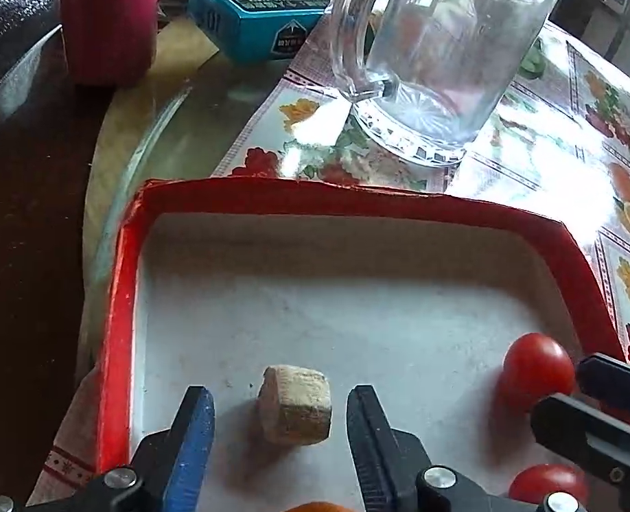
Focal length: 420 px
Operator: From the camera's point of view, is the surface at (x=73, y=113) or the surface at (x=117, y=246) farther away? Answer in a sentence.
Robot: From the camera's viewpoint, the farther of the surface at (x=117, y=246) and the surface at (x=73, y=113) is the surface at (x=73, y=113).
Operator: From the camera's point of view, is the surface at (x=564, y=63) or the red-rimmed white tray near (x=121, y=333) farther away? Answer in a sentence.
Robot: From the camera's viewpoint, the farther of the red-rimmed white tray near (x=121, y=333) and the surface at (x=564, y=63) is the surface at (x=564, y=63).
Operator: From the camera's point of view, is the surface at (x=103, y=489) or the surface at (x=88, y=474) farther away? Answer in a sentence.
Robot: From the camera's viewpoint, the farther of the surface at (x=88, y=474) and the surface at (x=103, y=489) is the surface at (x=88, y=474).
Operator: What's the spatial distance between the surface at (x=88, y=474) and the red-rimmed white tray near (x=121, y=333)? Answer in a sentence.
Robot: Measured in 3D, the distance from the surface at (x=88, y=474) to the red-rimmed white tray near (x=121, y=333) is 5.0 cm.
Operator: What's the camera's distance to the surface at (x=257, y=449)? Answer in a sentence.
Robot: The estimated depth of the surface at (x=257, y=449) from the camera is 12.5 cm.
